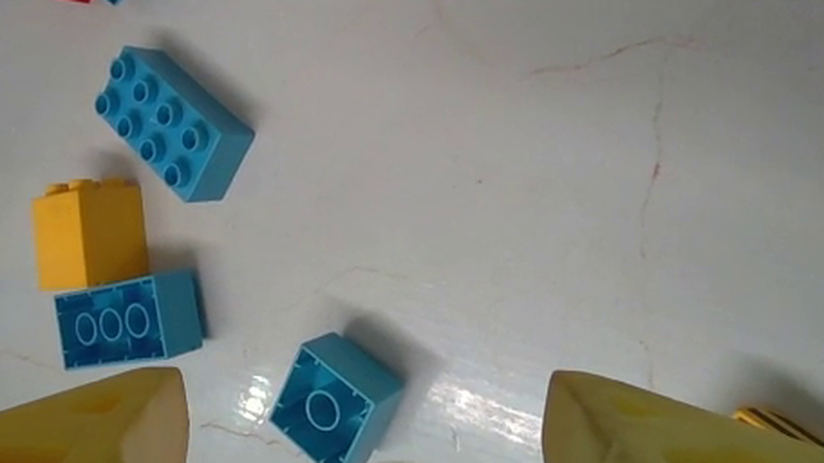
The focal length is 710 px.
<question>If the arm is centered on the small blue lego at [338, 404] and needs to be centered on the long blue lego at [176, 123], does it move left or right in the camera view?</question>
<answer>left</answer>
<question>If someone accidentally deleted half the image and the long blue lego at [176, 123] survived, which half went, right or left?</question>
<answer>right</answer>
